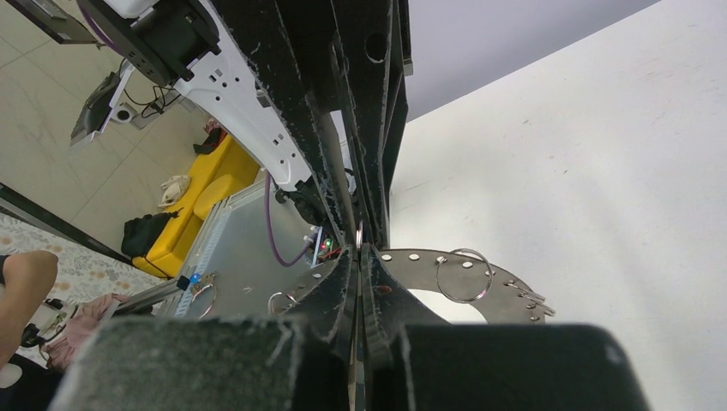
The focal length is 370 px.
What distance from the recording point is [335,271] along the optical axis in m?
0.111

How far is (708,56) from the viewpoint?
45.6 cm

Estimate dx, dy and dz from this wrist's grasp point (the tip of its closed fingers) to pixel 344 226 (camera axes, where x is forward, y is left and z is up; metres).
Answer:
(0.007, 0.007, 0.010)

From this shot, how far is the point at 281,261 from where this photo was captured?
2.210 feet

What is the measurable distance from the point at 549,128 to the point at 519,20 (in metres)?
0.242

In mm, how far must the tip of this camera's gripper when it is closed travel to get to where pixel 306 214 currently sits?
451

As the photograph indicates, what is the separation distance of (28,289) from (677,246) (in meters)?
1.177

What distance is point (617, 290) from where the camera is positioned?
34.1cm

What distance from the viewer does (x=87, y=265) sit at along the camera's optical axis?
2.191m

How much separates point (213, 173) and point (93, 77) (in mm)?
1036

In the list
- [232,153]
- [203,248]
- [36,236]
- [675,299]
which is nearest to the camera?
[675,299]

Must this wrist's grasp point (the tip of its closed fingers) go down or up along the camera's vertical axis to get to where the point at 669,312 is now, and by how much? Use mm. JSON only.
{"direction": "down", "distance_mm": 70}

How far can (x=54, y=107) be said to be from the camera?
2.319m

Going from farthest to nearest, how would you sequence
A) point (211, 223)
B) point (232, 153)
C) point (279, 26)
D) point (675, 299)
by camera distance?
point (232, 153)
point (211, 223)
point (675, 299)
point (279, 26)

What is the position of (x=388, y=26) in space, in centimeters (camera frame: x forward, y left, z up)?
(12.4, -0.8, 6.2)

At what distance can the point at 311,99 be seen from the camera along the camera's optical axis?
137 millimetres

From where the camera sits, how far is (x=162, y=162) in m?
2.841

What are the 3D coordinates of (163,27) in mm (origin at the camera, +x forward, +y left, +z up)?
(397, 217, 196)

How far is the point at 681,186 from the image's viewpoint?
14.58 inches

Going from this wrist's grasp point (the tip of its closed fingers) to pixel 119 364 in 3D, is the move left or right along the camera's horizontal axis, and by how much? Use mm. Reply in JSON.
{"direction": "left", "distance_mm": 19}

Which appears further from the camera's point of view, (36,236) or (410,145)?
(36,236)

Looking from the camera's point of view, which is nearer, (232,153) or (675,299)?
(675,299)

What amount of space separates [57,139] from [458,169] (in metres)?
2.710

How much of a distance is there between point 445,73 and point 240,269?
0.569 meters

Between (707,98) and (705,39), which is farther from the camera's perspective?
(705,39)

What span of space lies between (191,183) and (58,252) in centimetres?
90.6

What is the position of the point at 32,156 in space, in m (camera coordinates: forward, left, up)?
(2.173, 1.967, 0.311)
